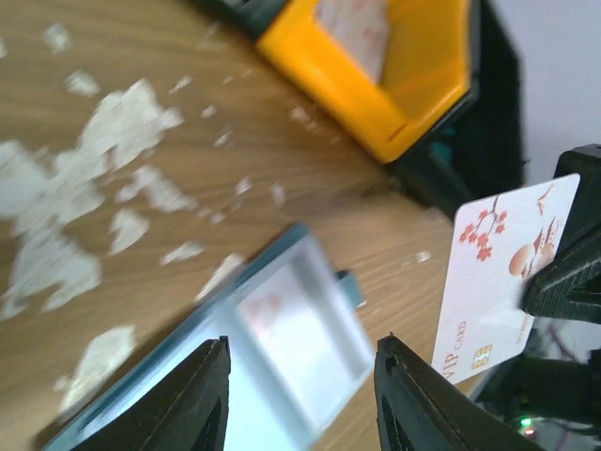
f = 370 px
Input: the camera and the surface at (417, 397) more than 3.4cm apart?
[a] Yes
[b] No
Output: a
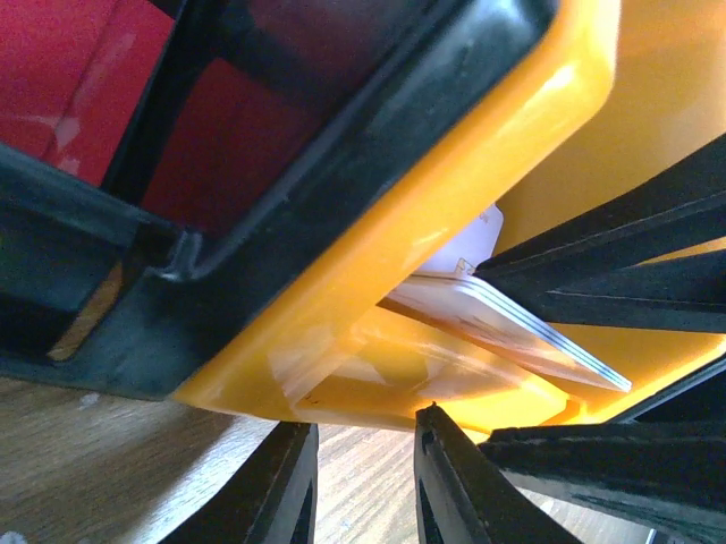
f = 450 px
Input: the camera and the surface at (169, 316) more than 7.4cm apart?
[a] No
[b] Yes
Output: a
